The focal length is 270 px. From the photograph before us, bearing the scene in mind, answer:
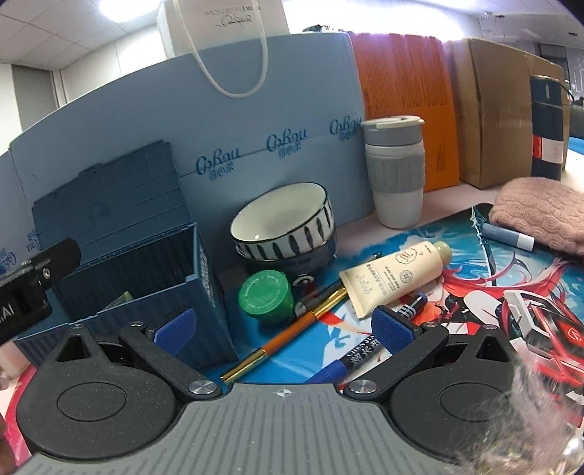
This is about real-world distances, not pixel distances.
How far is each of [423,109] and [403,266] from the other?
301 millimetres

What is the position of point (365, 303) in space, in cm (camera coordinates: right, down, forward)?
(7.5, 5.5, 23.7)

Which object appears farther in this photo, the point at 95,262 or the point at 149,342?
the point at 95,262

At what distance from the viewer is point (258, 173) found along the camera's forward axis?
0.317m

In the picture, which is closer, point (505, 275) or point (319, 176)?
point (505, 275)

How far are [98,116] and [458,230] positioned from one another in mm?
463

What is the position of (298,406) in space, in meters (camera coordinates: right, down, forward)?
(0.003, 0.035, 0.051)

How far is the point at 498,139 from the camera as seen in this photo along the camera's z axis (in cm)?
34.8

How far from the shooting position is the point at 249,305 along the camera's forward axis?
23.2cm

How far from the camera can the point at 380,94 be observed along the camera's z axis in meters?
0.355

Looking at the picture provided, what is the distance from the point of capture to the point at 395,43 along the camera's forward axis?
318 millimetres

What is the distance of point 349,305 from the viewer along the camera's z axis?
251mm

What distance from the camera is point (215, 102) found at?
0.267 m

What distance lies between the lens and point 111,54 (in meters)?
2.566

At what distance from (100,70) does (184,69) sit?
161.29 inches

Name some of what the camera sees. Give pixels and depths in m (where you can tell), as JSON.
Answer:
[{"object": "printed mat", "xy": [474, 291], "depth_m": 0.218}, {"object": "cream tube", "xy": [394, 274], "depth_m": 0.239}, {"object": "battery", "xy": [414, 303], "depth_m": 0.214}, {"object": "grey-and-white tumbler", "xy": [396, 168], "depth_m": 0.302}, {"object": "pink knitted cloth", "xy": [540, 212]}, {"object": "blue marker", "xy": [339, 365], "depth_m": 0.181}]

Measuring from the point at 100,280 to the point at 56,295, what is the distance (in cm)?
7.4

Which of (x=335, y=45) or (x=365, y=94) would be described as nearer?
(x=335, y=45)
